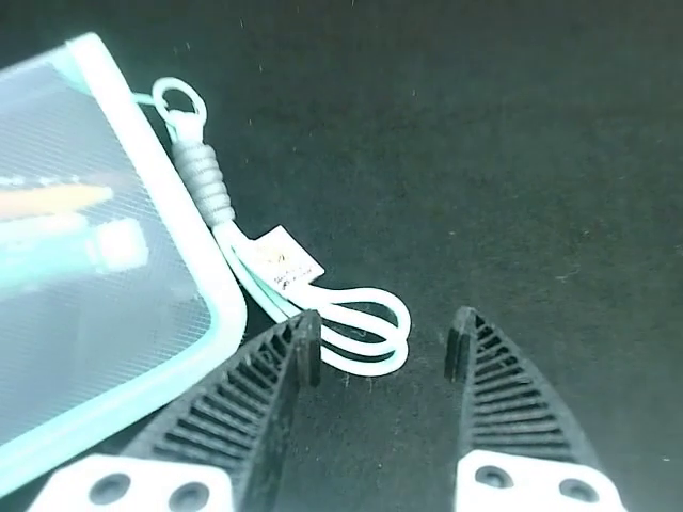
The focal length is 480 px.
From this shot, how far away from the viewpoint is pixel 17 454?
15.8 centimetres

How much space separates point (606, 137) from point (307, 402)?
21.0 cm

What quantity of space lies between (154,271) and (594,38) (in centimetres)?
27.3

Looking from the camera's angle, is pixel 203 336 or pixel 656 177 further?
pixel 656 177

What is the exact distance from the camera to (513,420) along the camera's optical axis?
3.58 inches

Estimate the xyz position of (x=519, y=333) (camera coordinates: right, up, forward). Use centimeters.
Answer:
(7.7, -3.6, 22.4)

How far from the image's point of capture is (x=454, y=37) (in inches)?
10.50

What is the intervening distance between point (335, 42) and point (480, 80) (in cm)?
8.1

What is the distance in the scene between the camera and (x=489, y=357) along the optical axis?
0.109 m

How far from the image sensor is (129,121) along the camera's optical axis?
6.86 inches

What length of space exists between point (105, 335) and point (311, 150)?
0.400 feet

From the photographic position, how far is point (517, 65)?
0.878ft

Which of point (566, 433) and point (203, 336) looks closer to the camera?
point (566, 433)

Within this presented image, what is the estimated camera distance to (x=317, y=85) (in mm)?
245

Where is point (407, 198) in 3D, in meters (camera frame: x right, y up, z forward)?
(0.026, 0.028, 0.235)

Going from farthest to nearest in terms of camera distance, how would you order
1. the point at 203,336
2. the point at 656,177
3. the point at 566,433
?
the point at 656,177 > the point at 203,336 > the point at 566,433

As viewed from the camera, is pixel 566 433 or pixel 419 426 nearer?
pixel 566 433

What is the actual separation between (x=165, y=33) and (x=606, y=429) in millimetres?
281

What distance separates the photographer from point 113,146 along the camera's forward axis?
0.211m

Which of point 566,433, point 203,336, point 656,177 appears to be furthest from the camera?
point 656,177

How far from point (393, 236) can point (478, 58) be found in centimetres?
11.7

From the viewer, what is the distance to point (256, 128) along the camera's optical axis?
0.233 m

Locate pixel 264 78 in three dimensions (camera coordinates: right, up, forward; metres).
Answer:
(-0.045, 0.089, 0.242)
